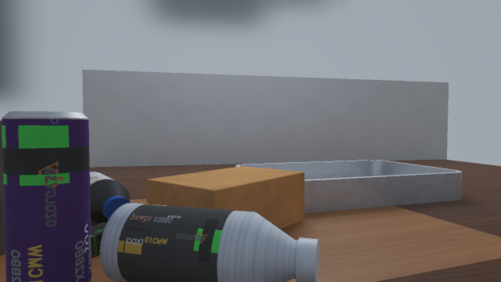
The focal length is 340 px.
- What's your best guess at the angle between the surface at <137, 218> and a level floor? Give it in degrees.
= 36
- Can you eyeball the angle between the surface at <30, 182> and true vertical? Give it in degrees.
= 0
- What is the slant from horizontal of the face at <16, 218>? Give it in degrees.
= 90
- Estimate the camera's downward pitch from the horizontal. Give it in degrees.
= 2
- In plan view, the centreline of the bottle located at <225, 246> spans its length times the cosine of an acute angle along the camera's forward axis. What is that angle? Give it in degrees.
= 74
